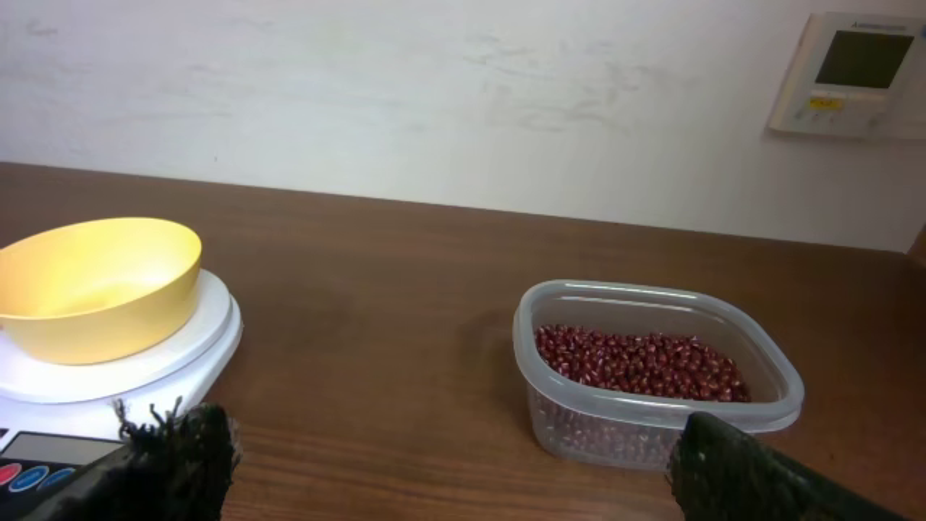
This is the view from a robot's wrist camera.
[request] Suppose the image is cut in two down the middle and only the left piece is saved. Is the blue MODE button seen at column 26, row 479 in the saved piece?
Options: yes | no
[reply] yes
[request] In an image editor, if I drag the blue MODE button seen at column 26, row 479 horizontally until it overlaps the gripper, which direction, left or right, do I drag?
Options: left | right
[reply] right
[request] If you stood in front of the camera facing into its lens, which hand would be on the side of the pale-yellow bowl seen at column 97, row 275: left or right?
Options: right | left
[reply] right
